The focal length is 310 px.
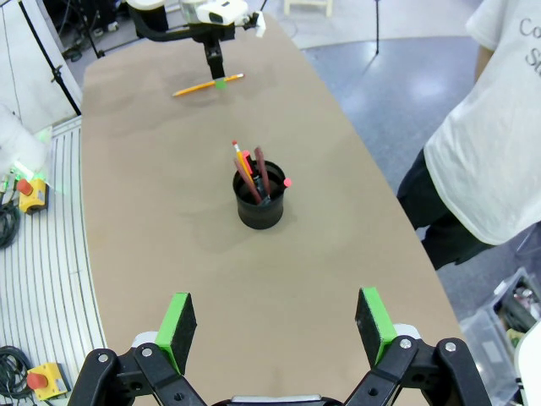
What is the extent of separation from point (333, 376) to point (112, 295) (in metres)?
0.405

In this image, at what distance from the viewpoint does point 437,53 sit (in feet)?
7.341

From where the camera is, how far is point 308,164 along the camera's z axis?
0.599 meters

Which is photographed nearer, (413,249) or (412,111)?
(413,249)

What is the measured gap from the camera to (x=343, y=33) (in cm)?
225.9

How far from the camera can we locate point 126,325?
46.6 centimetres

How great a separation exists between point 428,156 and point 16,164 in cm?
112.7

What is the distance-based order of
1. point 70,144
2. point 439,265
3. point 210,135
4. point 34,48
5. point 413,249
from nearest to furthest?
point 413,249, point 210,135, point 70,144, point 439,265, point 34,48

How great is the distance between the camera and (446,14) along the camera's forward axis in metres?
2.607

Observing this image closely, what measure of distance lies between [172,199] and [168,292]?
17.7cm

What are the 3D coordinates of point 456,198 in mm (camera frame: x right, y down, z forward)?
(441, -32, 634)

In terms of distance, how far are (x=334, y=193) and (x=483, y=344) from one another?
4.449 ft

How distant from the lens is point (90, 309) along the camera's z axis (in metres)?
0.598

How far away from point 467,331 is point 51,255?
1674 mm

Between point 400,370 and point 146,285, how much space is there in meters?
0.497

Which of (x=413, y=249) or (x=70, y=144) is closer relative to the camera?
(x=413, y=249)

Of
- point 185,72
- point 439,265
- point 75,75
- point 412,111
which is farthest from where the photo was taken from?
point 75,75

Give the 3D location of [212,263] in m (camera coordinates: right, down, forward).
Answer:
(-0.099, 0.089, 0.516)

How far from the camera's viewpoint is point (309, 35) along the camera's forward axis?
222.6cm

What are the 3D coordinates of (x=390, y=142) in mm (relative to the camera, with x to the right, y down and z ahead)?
(746, -432, 1786)

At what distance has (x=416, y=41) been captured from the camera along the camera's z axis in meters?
2.301

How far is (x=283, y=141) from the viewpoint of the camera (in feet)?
2.040
